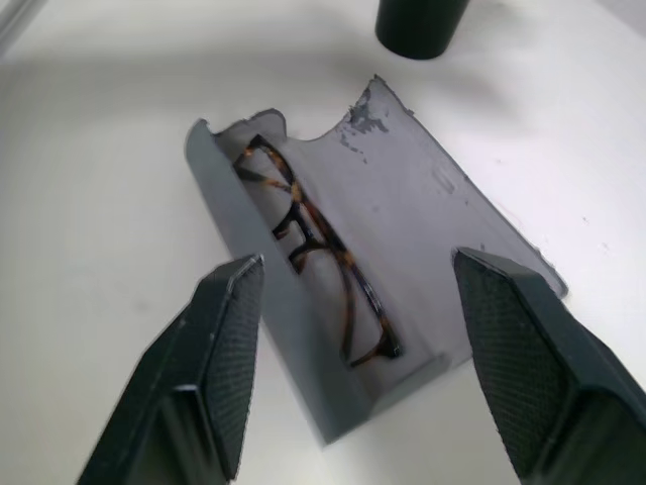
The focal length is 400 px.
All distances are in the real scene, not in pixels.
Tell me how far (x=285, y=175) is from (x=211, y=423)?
0.169 meters

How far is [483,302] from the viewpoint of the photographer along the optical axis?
3.36 inches

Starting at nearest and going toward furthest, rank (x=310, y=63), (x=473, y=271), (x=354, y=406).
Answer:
1. (x=473, y=271)
2. (x=354, y=406)
3. (x=310, y=63)

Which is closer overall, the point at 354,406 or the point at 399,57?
the point at 354,406

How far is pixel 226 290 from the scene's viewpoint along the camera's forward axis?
7.6 cm

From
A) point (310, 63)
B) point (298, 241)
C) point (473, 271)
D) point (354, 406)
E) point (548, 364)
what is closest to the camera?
point (548, 364)

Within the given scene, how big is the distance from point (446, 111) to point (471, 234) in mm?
108

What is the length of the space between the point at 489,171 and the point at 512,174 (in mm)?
15

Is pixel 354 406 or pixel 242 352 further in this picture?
pixel 354 406

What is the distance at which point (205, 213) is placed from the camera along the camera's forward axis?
20.1 centimetres

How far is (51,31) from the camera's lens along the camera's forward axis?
0.266 m

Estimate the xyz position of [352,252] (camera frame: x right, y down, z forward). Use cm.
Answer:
(1.7, 0.5, 19.9)

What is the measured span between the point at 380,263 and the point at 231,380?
0.135 metres

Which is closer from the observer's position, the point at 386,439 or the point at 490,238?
the point at 386,439

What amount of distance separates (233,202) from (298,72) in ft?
0.428

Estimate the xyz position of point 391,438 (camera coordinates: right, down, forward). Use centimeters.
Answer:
(2.7, 7.3, 14.8)

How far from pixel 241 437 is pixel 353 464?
8.3 cm

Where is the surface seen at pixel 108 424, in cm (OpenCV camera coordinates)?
(-3.0, 2.6, 5.6)

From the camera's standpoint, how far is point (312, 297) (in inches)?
7.16

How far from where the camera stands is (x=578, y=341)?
62 mm

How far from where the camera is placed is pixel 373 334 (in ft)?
0.572

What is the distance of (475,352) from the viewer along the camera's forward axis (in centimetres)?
9.0

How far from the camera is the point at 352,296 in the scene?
0.605 feet
